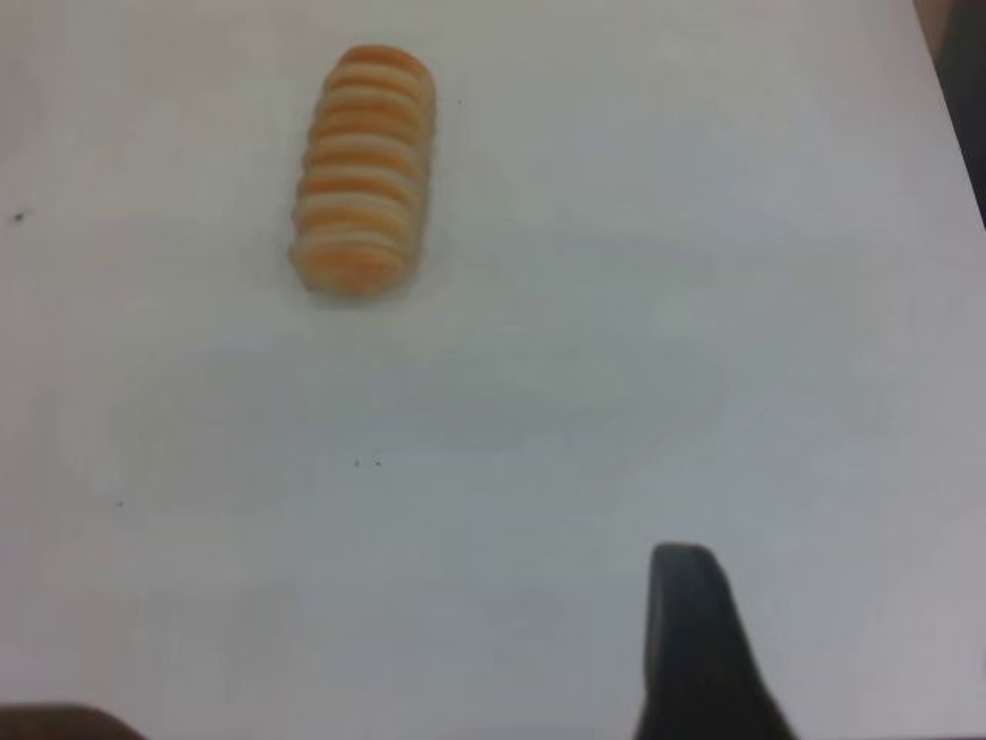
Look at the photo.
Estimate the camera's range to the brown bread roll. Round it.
About 45 centimeters
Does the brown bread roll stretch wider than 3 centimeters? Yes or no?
Yes
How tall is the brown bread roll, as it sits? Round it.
About 4 centimeters
